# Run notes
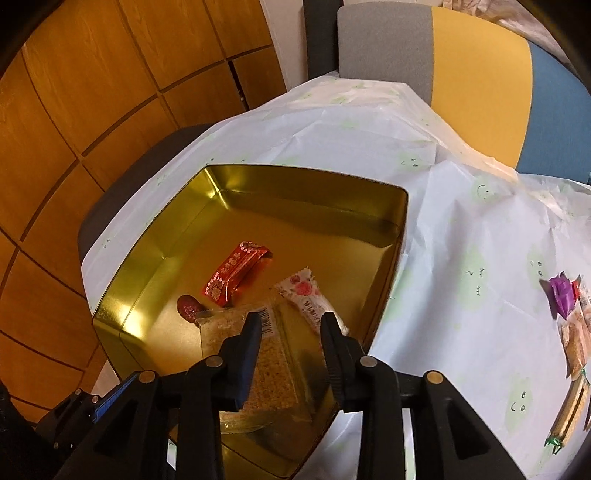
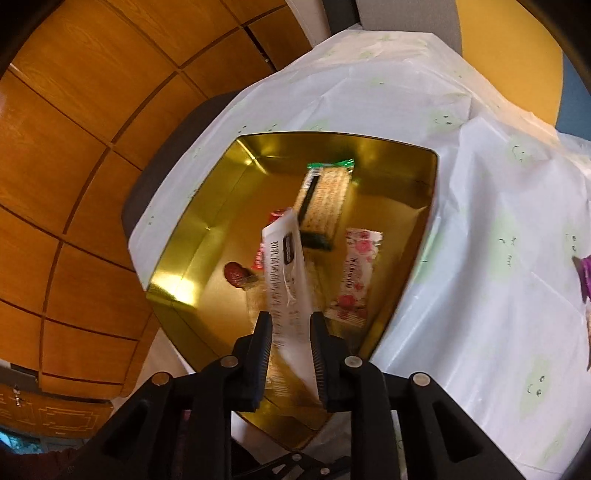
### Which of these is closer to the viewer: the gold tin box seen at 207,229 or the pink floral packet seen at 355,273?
pink floral packet

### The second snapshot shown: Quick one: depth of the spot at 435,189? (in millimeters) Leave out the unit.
145

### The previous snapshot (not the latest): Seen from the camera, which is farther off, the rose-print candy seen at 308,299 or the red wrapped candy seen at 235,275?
red wrapped candy

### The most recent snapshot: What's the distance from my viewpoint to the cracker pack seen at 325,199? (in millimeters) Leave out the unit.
220

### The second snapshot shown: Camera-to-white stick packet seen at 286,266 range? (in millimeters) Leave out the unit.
190

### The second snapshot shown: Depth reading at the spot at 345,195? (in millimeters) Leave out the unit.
234

